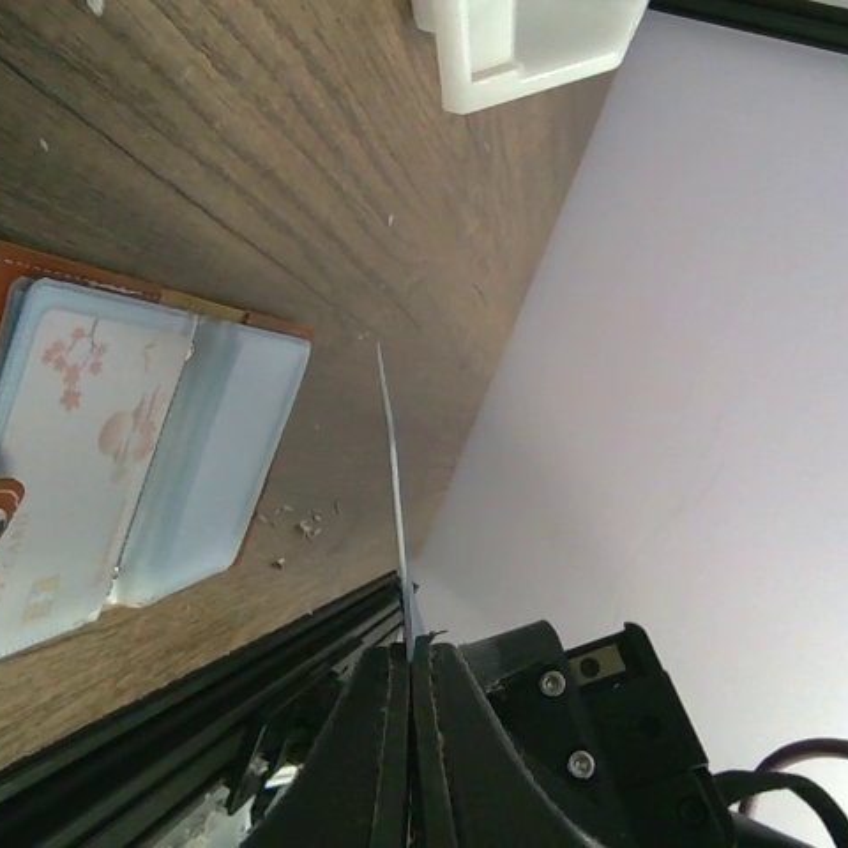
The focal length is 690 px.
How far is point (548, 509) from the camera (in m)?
0.770
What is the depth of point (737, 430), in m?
0.730
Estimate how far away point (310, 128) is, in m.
0.230
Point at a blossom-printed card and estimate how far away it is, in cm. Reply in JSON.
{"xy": [75, 407], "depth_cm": 16.2}
